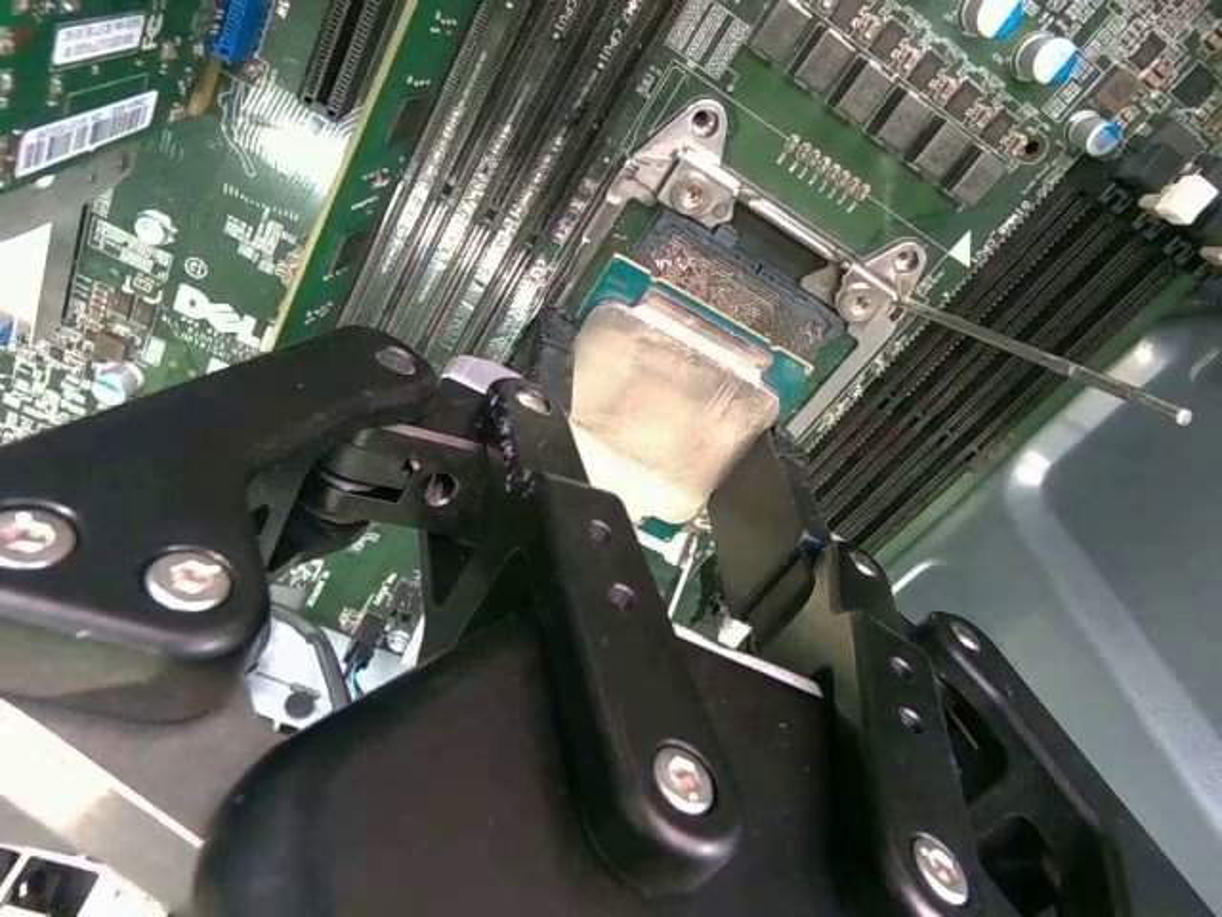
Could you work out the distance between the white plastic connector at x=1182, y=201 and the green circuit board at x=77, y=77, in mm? 190
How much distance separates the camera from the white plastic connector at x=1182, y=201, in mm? 145
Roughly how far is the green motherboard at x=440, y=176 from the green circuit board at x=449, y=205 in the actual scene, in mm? 6
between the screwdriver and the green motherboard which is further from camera green motherboard
